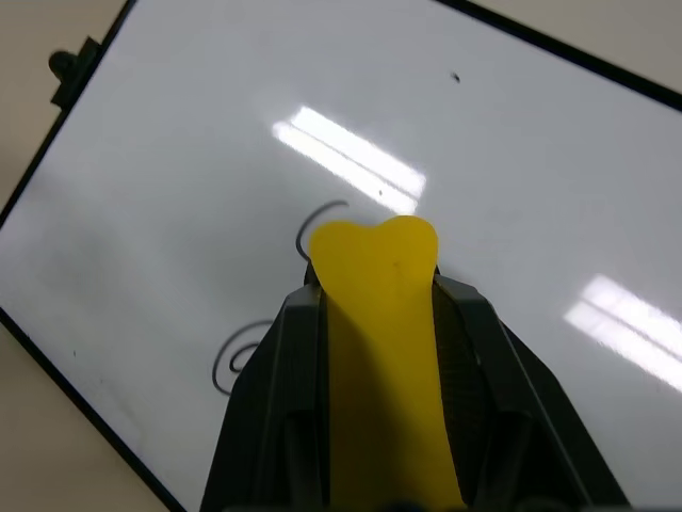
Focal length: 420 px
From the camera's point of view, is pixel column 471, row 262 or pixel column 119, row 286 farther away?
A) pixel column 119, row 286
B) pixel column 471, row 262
A)
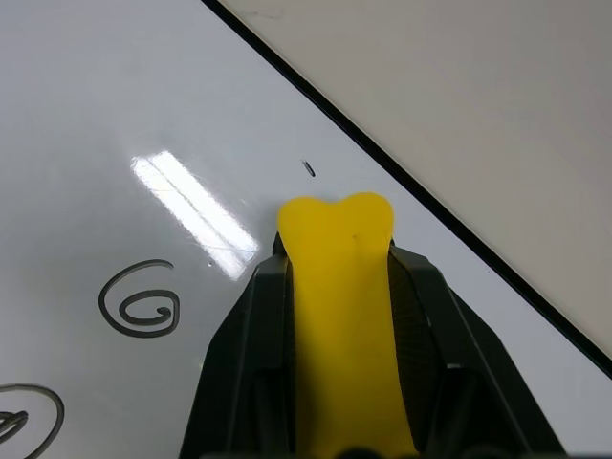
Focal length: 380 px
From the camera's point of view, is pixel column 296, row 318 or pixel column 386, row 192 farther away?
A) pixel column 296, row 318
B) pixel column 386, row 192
B)
